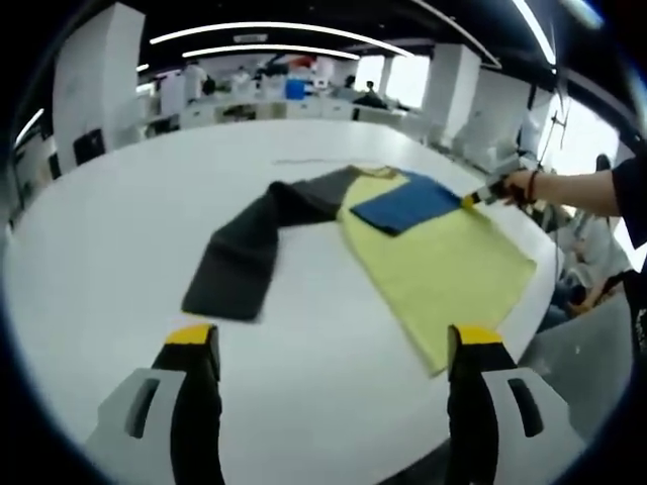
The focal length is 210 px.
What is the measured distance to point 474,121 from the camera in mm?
3344

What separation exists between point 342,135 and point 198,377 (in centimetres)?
83.4

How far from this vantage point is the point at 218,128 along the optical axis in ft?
2.516

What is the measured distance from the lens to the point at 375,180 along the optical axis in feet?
1.523

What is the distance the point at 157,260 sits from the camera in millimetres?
212

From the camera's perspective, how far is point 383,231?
0.312 m

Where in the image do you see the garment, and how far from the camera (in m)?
(434, 264), 0.271 m

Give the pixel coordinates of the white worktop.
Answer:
(121, 232)

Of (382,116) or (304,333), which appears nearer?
(304,333)

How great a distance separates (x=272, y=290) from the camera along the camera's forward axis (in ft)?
0.695

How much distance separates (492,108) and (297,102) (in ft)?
13.082

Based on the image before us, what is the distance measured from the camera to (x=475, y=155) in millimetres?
3576

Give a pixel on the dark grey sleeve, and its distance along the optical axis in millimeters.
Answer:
[243,254], 235 millimeters

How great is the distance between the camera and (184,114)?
157.0 cm

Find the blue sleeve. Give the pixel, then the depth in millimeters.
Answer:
(409,201), 396 millimeters

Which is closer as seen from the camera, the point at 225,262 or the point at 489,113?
the point at 225,262

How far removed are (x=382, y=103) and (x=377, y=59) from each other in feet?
13.320

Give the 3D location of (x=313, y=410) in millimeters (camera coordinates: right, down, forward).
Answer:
(-14, 132, 125)

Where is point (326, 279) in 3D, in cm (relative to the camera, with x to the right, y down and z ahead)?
(-0.6, 4.5, 23.3)

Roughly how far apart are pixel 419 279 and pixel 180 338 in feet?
0.815

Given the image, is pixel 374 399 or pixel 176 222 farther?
pixel 176 222
